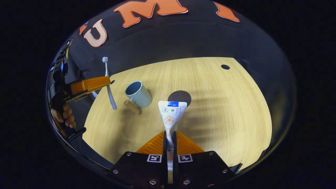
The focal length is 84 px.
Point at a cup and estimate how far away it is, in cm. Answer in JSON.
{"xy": [138, 93], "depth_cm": 27.5}
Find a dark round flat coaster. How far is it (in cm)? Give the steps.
Location: (180, 96)
Edges: (170, 94), (191, 100)
Size in the image = sqrt((191 - 170)**2 + (100 - 94)**2) = 22 px
True size ~ 8.6 cm
Distance from the camera = focal length * true size / size in the image = 84 * 8.6 / 22 = 32.8 cm
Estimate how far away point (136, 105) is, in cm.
30.6
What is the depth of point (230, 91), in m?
0.275
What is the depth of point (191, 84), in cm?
34.2
